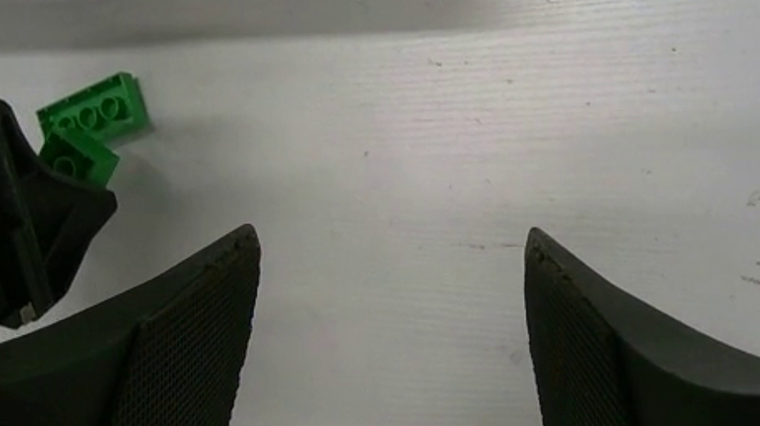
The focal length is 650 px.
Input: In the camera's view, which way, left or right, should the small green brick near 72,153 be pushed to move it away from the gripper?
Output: Left
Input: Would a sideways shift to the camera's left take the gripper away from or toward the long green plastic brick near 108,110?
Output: Toward
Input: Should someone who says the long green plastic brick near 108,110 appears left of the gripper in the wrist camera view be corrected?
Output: No
